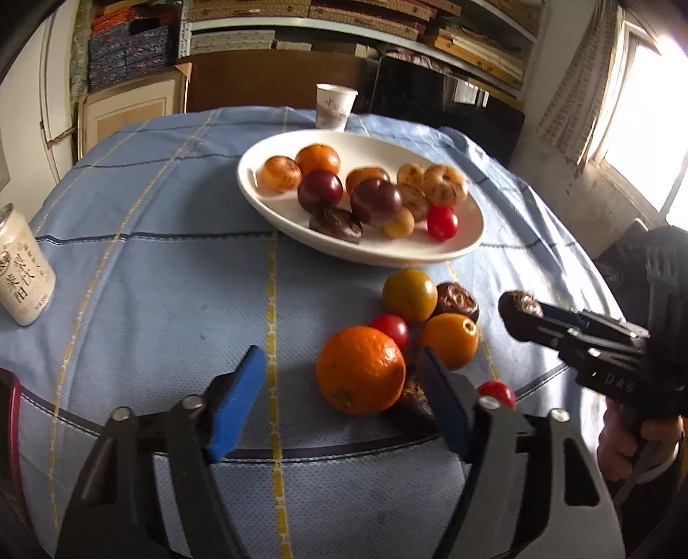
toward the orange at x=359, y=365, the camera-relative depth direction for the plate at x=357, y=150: closer
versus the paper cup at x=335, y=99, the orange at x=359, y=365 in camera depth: closer
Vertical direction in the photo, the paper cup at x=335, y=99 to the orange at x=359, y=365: down.
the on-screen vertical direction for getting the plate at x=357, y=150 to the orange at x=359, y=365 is down
